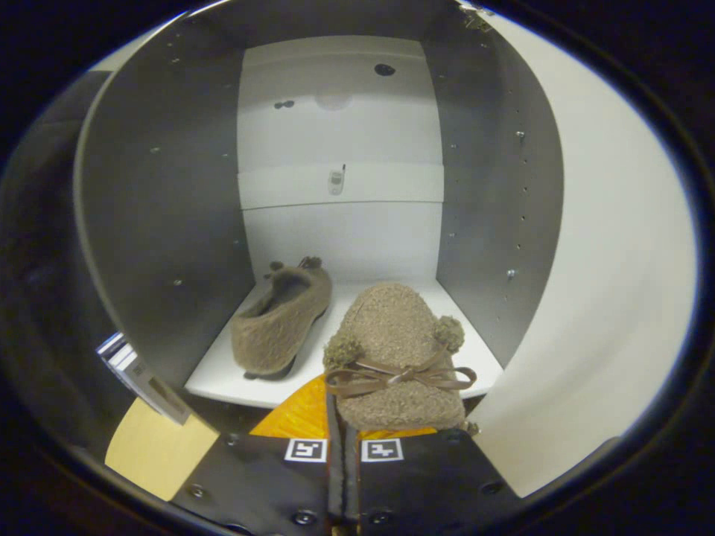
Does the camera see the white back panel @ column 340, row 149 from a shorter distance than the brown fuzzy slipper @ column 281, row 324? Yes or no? no
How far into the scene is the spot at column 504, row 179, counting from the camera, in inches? 8.0 in
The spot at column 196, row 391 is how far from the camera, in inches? 7.0 in
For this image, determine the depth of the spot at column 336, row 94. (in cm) 29.5 cm
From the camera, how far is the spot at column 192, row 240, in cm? 23.8 cm
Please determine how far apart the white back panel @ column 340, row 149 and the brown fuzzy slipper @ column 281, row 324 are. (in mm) 309 mm
